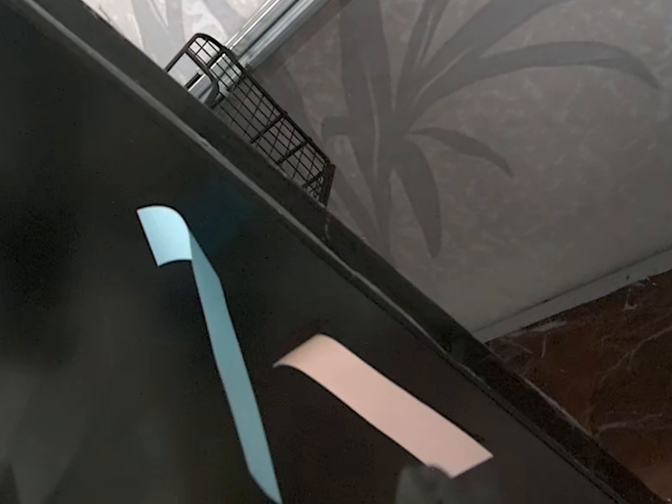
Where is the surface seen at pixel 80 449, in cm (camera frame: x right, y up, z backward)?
(-11.5, -8.2, -25.8)

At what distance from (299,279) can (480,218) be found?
18.83 inches

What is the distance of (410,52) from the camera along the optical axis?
50.4cm

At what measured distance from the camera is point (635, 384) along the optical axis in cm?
54.9

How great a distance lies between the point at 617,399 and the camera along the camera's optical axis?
553mm

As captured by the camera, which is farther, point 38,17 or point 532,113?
point 532,113

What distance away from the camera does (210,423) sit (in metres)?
0.228

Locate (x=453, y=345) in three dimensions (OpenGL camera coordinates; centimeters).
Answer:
(3.1, -2.4, -18.6)

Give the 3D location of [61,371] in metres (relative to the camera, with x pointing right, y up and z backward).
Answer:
(-0.105, -0.043, -0.214)

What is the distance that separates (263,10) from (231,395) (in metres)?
0.418

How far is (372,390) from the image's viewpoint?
19.9cm

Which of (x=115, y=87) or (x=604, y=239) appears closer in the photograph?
(x=115, y=87)

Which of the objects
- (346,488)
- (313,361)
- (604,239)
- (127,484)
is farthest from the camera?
(604,239)

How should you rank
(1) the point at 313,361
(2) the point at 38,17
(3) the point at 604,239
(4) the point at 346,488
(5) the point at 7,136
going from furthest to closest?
(3) the point at 604,239, (4) the point at 346,488, (1) the point at 313,361, (5) the point at 7,136, (2) the point at 38,17

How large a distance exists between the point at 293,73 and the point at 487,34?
16.2 centimetres

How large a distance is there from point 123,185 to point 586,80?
46.3cm

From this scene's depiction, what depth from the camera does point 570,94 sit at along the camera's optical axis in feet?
1.722

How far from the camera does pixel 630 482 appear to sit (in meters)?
0.239

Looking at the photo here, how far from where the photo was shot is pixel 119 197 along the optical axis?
5.84 inches

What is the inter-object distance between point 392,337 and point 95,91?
0.343ft

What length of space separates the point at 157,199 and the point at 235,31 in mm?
387

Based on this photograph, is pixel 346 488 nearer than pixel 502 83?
Yes

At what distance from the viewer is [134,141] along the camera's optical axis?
0.440 ft
